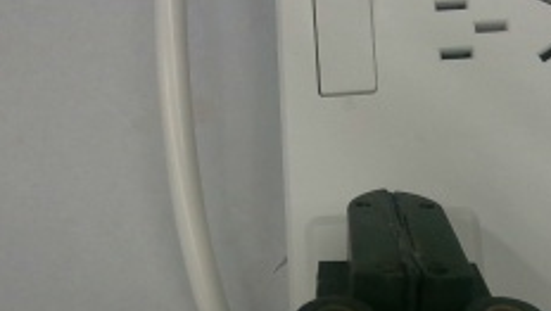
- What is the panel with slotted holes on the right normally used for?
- It is normally used for plugging in electrical devices to give them power.
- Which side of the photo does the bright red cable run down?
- The cable on the left side is not bright red but whitish.
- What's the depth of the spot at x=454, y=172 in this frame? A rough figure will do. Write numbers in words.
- Five inches.
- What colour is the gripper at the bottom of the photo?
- Black
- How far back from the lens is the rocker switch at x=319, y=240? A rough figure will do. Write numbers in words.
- Four inches.
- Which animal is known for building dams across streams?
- The beaver is known for building dams across streams.
